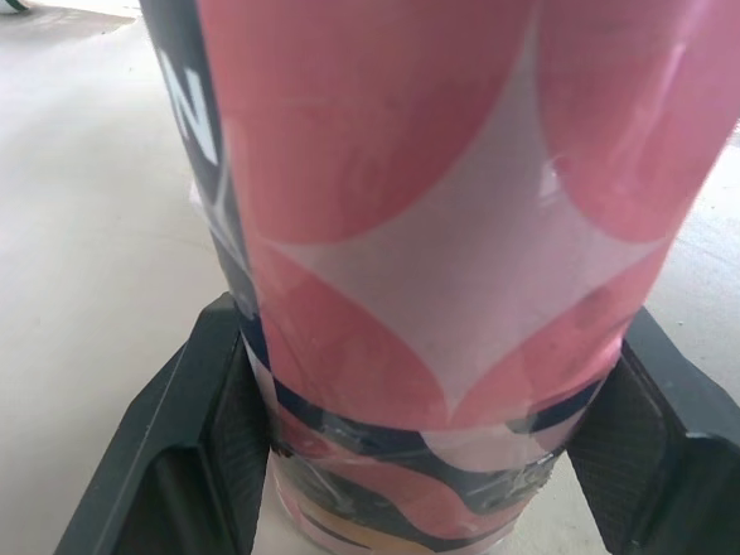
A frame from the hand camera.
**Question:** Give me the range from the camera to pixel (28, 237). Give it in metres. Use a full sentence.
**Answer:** From where the picture was taken, pixel (28, 237) is about 0.137 metres away.

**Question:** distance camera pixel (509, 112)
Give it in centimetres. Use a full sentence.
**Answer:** Pixel (509, 112) appears at a camera distance of 4.4 centimetres.

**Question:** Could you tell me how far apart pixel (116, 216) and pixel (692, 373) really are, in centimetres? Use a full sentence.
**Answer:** The estimated distance from pixel (692, 373) to pixel (116, 216) is 14.6 centimetres.

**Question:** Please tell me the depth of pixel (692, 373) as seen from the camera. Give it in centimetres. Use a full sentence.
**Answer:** Pixel (692, 373) sits 6.2 centimetres from the camera.

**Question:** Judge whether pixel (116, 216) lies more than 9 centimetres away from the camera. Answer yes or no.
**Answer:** yes

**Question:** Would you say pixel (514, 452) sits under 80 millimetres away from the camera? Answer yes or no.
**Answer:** yes

